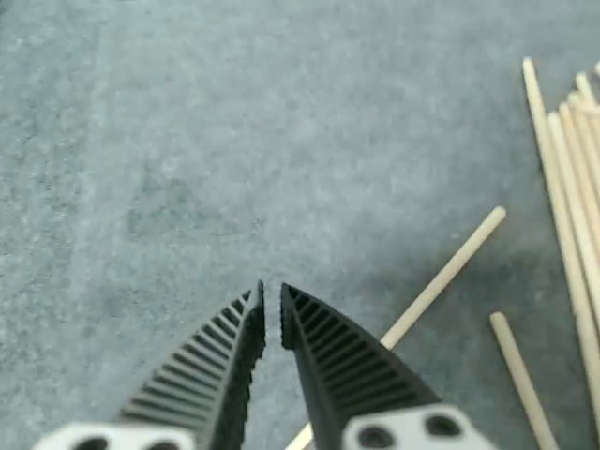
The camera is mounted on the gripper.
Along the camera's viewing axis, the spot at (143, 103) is 274 mm out.
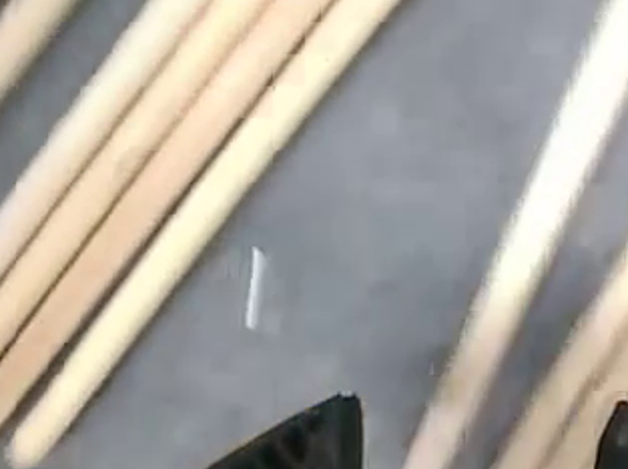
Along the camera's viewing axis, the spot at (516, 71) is 117 mm out.
